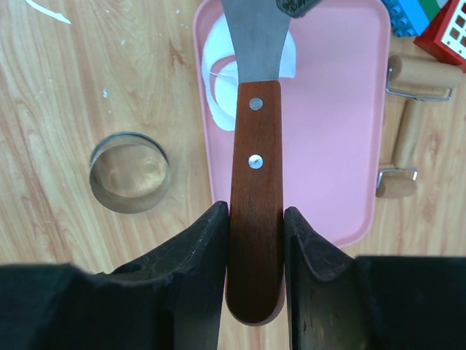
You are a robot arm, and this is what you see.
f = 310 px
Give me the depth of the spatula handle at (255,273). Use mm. Roughly 127mm from the viewpoint.
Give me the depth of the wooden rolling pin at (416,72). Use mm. Roughly 361mm from the viewpoint.
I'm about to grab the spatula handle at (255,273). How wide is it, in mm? It measures about 24mm.
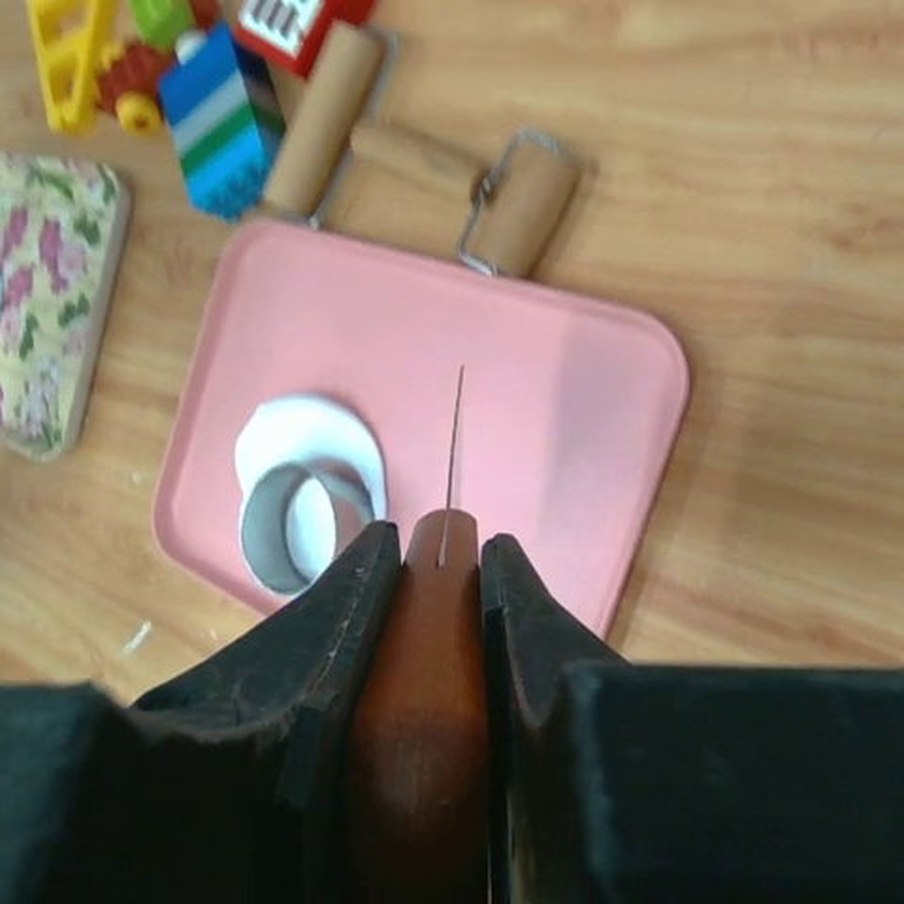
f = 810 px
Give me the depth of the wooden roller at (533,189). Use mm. Roughly 386mm from the viewpoint.
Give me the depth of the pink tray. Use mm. Roughly 463mm from the viewpoint.
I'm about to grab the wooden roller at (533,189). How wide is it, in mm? It measures about 35mm.
